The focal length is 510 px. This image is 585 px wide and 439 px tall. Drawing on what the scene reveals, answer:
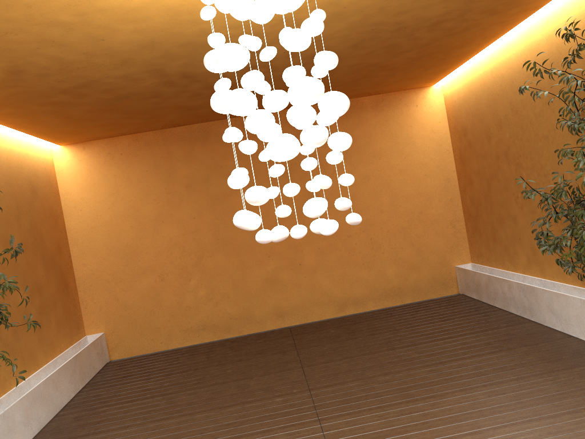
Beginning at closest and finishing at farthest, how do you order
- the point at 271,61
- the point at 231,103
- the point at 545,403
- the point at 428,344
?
the point at 231,103, the point at 545,403, the point at 271,61, the point at 428,344

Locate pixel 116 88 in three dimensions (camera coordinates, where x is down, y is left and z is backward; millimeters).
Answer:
(-1211, 1635, -4700)

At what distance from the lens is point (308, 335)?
20.9 feet

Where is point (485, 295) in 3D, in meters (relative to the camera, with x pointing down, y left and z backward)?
(0.96, -2.45, -6.45)

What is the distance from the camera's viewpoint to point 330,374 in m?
4.81

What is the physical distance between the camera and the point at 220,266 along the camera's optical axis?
7.04m

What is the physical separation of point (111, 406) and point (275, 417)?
6.29ft

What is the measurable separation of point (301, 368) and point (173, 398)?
4.19ft

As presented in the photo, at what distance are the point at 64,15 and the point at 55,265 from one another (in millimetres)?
4053

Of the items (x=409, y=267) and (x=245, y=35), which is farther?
(x=409, y=267)

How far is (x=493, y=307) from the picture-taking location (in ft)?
20.2

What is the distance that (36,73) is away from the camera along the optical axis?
393 centimetres

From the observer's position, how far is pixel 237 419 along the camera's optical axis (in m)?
4.13

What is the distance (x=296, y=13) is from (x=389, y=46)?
156 centimetres

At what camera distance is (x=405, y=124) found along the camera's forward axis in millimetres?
7220

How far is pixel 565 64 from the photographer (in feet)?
14.8

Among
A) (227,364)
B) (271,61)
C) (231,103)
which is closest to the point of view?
(231,103)

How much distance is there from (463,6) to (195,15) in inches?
86.3

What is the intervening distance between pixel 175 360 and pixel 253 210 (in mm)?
2223

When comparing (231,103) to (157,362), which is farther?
(157,362)

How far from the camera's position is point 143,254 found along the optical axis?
22.8ft

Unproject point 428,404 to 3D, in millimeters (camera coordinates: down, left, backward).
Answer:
(1381, -1011, -3775)
